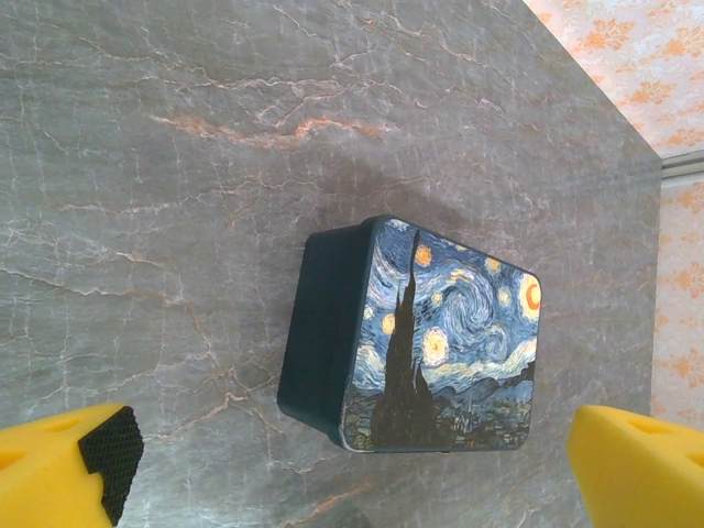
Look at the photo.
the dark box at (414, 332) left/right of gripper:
right
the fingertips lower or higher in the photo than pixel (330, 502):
higher
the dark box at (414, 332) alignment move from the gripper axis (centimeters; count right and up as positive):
[3.5, -7.2]
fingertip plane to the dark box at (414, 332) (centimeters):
13.9
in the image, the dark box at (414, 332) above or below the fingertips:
above
